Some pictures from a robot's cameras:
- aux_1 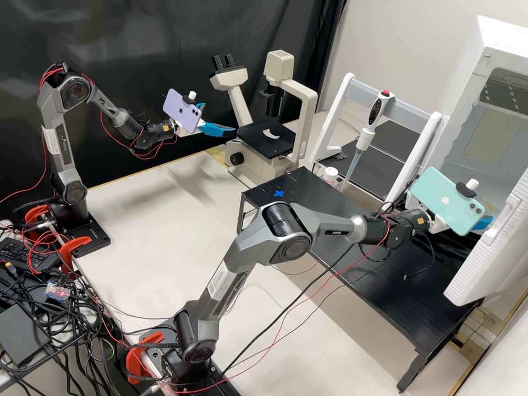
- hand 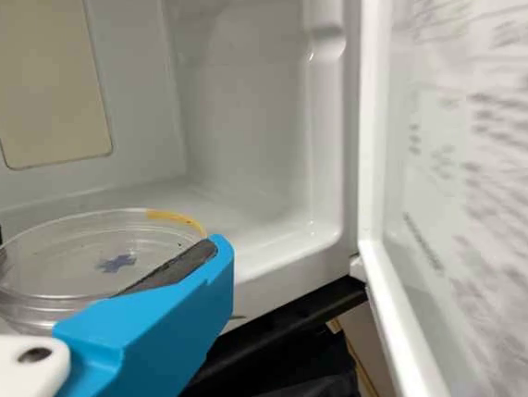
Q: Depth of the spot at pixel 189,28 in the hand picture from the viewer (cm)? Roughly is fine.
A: 43 cm
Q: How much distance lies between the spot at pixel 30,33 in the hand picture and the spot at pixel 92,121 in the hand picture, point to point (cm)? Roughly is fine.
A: 9 cm
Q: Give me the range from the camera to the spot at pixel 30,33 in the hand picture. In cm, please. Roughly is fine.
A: 38 cm
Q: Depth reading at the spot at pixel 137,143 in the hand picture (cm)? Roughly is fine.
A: 48 cm
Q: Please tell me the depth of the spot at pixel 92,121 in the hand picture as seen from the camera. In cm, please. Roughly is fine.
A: 44 cm
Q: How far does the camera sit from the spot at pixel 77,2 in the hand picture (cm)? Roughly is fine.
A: 40 cm
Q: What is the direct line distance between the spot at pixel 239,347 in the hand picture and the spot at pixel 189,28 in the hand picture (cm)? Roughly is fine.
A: 32 cm
